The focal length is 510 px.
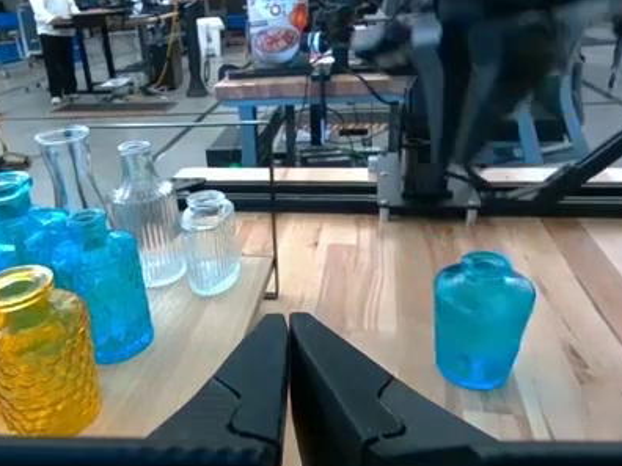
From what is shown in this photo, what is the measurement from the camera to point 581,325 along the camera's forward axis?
0.475 meters

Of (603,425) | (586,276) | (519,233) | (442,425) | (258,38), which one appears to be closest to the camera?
(442,425)

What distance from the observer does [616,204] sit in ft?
2.193

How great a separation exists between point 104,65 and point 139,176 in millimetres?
5361

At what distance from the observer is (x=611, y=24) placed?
0.280 m

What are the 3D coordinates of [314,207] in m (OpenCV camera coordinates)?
(0.003, -0.034, 0.712)

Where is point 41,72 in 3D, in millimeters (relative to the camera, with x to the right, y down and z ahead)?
(-2783, -1662, 4978)

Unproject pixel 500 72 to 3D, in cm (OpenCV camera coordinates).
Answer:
(10.3, -8.9, 30.0)

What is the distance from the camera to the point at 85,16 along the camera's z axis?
4.459m

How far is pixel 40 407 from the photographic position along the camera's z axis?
0.285 metres

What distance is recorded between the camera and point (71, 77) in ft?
15.442

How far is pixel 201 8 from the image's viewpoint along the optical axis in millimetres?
4809

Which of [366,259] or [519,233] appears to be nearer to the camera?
[366,259]

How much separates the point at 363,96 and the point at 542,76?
1425mm

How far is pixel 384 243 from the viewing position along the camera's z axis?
0.624m

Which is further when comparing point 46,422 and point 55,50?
point 55,50

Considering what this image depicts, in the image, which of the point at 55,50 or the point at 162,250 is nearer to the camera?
the point at 162,250

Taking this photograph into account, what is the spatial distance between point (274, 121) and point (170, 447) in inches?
73.81

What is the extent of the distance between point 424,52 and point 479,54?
3.5 cm

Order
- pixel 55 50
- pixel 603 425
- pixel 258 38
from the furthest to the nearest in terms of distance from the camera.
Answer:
pixel 55 50 > pixel 258 38 > pixel 603 425

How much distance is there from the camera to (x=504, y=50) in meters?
0.294

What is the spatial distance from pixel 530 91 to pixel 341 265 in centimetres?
30.4

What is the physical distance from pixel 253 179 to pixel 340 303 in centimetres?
35.7
